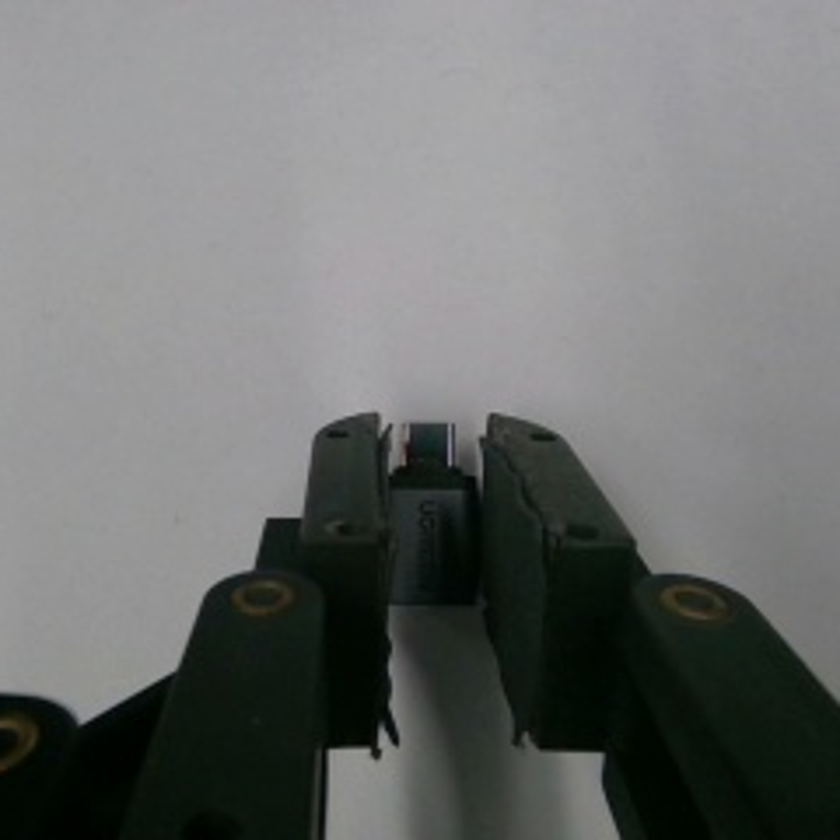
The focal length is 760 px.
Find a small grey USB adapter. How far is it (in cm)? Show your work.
Location: (432, 491)
Edge pixels: (434, 425), (434, 603)
Apparent size = 603 - 425 = 178 px
Physical size ≈ 2.2 cm
Distance = focal length * physical size / apparent size = 760 * 2.2 / 178 = 9.4 cm
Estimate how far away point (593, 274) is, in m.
0.125
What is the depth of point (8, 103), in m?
0.150
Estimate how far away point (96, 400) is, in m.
0.132
